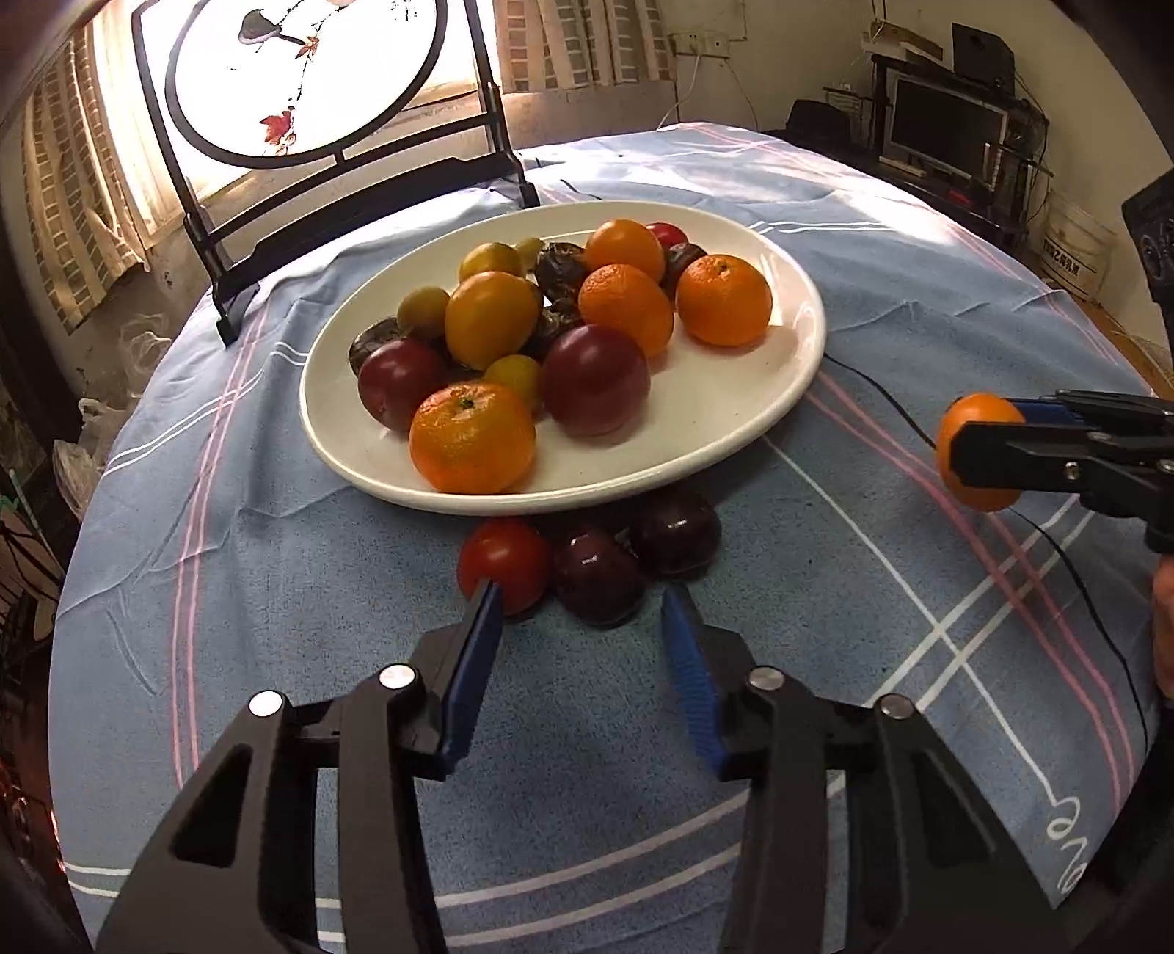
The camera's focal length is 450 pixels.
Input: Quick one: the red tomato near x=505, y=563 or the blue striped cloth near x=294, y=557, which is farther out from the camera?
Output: The blue striped cloth
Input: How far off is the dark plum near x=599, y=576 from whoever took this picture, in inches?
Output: 4.8 in
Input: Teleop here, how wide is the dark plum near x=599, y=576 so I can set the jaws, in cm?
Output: 3.1 cm
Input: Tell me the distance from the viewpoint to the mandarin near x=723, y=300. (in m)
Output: 0.175 m
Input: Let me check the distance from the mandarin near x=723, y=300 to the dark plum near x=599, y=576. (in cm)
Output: 12.8 cm
